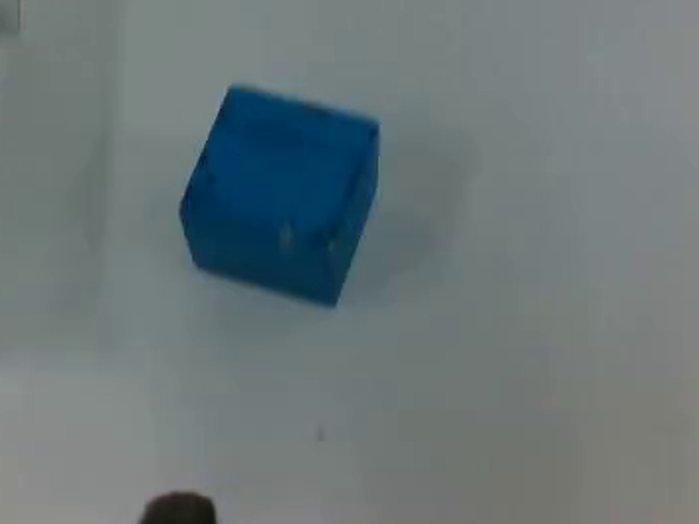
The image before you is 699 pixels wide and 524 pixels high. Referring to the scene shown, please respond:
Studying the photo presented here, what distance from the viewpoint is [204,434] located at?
38.1 cm

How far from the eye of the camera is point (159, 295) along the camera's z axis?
40.3 centimetres

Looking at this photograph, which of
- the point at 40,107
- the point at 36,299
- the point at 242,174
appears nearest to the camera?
the point at 242,174

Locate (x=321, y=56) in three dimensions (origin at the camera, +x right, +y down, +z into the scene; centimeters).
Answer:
(-1.0, -7.7, 44.7)

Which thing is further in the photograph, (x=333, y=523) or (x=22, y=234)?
(x=22, y=234)

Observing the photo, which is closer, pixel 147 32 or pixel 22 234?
pixel 22 234

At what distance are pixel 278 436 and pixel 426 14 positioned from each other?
17.4 cm

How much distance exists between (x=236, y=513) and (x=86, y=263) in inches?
4.02

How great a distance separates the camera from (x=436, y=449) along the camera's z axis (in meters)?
0.379

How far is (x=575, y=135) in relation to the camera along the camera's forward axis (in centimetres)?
43.0

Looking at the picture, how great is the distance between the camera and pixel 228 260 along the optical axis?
388 millimetres

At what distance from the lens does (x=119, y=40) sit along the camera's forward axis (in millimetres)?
451

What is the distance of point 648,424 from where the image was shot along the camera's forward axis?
38.2cm

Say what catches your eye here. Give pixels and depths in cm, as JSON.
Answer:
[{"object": "blue block", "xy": [282, 192], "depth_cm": 36.3}]

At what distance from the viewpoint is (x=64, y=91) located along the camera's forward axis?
440mm

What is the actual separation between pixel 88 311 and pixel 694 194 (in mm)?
208

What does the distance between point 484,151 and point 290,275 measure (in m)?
0.090

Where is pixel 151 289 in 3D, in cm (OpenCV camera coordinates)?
(-6.7, 0.9, 40.4)
